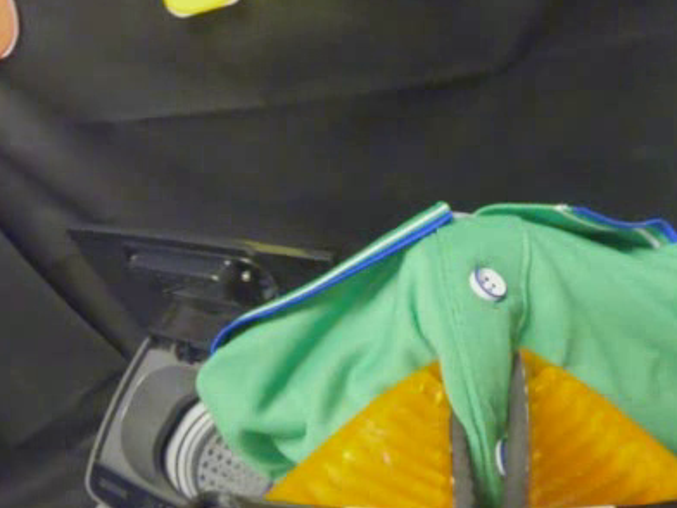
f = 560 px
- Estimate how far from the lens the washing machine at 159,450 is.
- About 26.1 inches
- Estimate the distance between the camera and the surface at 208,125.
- About 31.7 inches
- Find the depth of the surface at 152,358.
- About 28.0 inches
